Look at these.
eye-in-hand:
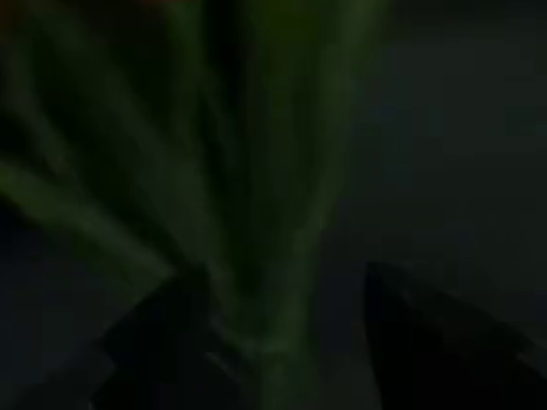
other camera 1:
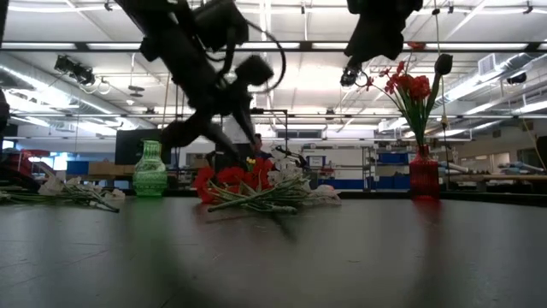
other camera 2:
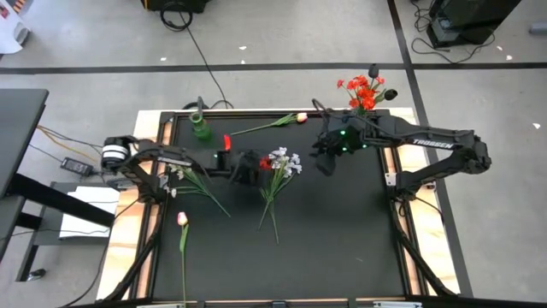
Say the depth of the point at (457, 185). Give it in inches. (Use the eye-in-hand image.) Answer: 9.9 inches
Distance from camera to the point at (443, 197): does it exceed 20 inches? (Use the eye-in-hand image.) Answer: no
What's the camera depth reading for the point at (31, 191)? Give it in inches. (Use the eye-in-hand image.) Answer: 5.6 inches
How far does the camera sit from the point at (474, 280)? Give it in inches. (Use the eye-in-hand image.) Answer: 10.5 inches
